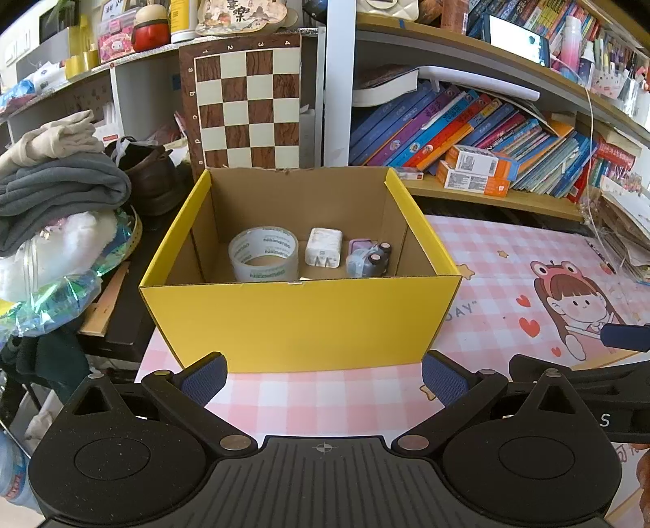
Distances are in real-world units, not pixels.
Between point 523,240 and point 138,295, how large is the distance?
630mm

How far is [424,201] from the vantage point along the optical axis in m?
0.593

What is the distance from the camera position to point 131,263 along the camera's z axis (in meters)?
0.341

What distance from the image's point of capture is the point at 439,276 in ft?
0.683

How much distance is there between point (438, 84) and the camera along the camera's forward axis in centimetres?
40.5

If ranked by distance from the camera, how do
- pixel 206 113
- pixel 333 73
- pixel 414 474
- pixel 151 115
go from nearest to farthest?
pixel 414 474 → pixel 206 113 → pixel 333 73 → pixel 151 115

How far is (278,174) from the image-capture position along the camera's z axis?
35.8cm

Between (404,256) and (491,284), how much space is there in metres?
0.165

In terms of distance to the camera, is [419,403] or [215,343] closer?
[215,343]

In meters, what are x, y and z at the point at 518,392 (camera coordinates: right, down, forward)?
(0.061, 0.035, 0.076)

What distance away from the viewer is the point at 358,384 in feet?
0.892

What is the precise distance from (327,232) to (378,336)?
0.625 ft

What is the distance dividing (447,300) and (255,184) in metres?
0.268

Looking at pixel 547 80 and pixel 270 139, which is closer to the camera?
pixel 270 139

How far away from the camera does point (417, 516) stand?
0.125 feet

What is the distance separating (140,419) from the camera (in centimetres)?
6.0

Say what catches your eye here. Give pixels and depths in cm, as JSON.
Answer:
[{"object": "chessboard", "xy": [245, 108], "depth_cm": 31.0}, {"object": "yellow cardboard box", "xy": [300, 325], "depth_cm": 22.8}, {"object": "brown shoe", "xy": [152, 178], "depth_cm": 35.0}, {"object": "white charger plug", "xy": [323, 247], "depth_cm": 37.4}]

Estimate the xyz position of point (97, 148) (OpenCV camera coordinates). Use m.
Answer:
(-0.325, -0.189, 0.311)
